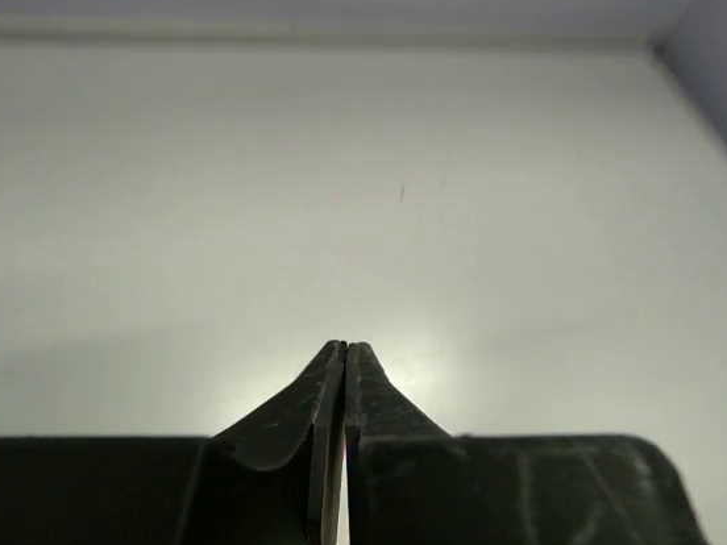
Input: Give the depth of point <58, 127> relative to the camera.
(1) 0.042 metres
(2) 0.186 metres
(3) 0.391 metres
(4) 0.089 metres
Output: 3
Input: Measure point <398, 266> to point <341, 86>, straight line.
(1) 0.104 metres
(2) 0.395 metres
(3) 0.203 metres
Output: 3
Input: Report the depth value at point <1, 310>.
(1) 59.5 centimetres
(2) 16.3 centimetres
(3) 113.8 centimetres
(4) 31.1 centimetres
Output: 4
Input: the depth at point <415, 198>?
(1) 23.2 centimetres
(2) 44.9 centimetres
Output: 2
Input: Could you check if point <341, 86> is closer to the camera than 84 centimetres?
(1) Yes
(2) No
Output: 1
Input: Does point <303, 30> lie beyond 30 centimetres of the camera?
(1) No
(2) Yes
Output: 2
